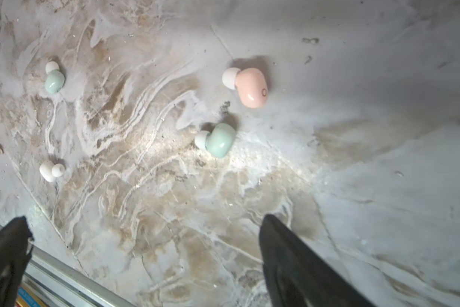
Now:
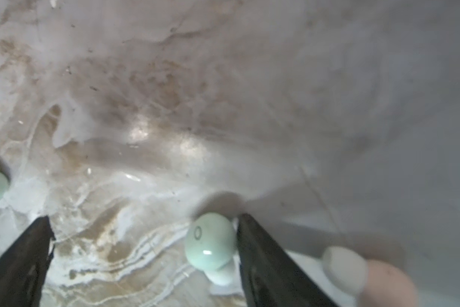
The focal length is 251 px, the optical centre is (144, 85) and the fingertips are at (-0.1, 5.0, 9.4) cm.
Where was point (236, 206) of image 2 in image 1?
[183, 59]
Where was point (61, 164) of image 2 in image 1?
[94, 58]
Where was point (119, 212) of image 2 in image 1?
[125, 83]
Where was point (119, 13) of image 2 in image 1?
out of view
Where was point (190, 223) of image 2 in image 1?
[162, 78]
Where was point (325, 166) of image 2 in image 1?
[220, 21]
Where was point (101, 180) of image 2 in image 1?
[115, 63]
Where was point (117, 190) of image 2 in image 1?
[123, 67]
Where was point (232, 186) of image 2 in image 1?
[180, 46]
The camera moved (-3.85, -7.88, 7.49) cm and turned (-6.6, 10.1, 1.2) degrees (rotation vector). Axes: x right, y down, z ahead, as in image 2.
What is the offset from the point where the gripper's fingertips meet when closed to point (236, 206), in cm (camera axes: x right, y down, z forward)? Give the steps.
In image 1: (183, 59)
Lens distortion: small
Without the rotation = (183, 59) rotated by (6.6, -10.1, -1.2) degrees = (138, 29)
Disparity in y = 29 - 206 = -177 px
Pixels from centre = 29 - 85 = -56 px
Depth = (focal length · move down - pixels from centre · move ahead) / disparity = (251 · (-7.88) - (-56) · 7.49) / (-177) = (-1977.88 - (-419.44)) / (-177) = -1558.44 / (-177) = 8.8 cm
Right of the camera ≈ 3.2 cm
Down from the camera ≈ 4.0 cm
From the fingertips = (right, down, depth) - fingertips = (3.2, 4.0, 8.8) - (-0.1, 5.0, 9.4) = (3.3, -1.0, -0.6) cm
If I closed now, would that point be between the fingertips? maybe
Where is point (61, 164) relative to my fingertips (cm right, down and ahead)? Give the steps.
In image 1: (94, 58)
Lens distortion: small
Without the rotation = (94, 58) rotated by (6.6, -10.1, -1.2) degrees = (43, 28)
Disparity in y = 28 - 164 = -136 px
Pixels from centre = 28 - 85 = -57 px
Depth = (focal length · move down - pixels from centre · move ahead) / disparity = (251 · (-7.88) - (-57) · 7.49) / (-136) = (-1977.88 - (-426.93)) / (-136) = -1550.95 / (-136) = 11.4 cm
Right of the camera ≈ -3.8 cm
Down from the camera ≈ 3.3 cm
From the fingertips = (right, down, depth) - fingertips = (-3.8, 3.3, 11.4) - (-0.1, 5.0, 9.4) = (-3.7, -1.7, 2.0) cm
If I closed now, would that point be between the fingertips? no
